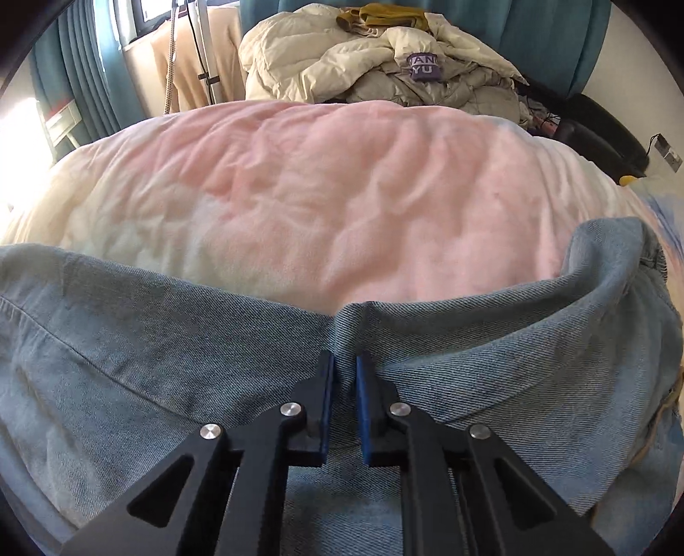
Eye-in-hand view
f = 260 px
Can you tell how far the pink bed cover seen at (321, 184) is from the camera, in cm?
16.0 cm
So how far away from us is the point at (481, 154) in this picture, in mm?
175 mm
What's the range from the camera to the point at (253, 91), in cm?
53.6 cm
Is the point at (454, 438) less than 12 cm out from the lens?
Yes
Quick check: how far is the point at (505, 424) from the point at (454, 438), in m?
0.058 m
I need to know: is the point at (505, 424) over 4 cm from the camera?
Yes
